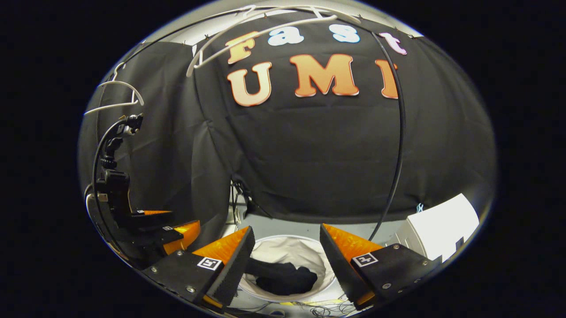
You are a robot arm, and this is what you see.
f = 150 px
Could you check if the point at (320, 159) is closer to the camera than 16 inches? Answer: No.
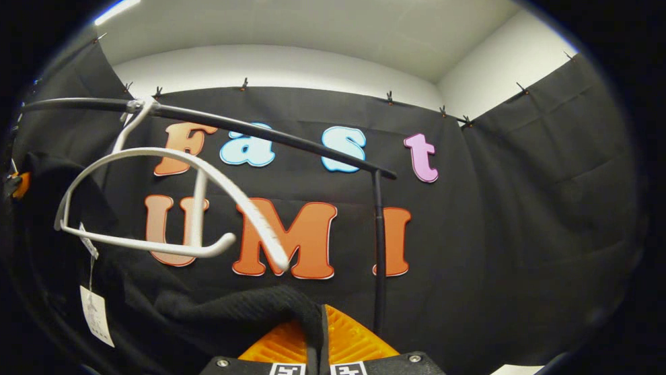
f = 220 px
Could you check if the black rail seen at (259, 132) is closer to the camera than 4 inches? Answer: No.
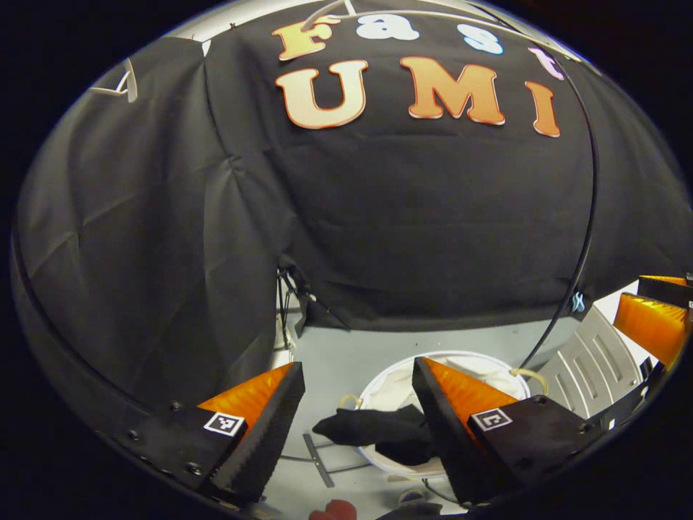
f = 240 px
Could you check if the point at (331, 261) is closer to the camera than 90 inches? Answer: Yes.
